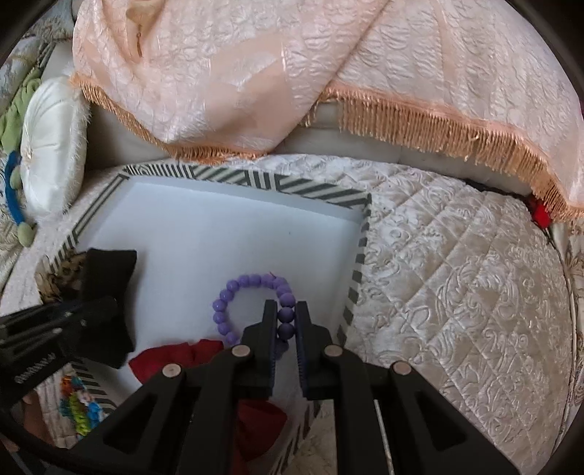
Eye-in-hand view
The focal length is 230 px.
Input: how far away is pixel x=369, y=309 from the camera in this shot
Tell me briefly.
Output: 14.5 cm, roughly.
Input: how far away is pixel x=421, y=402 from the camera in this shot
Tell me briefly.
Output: 4.7 cm, roughly.
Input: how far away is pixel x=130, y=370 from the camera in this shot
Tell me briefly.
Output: 13.3 cm, roughly.
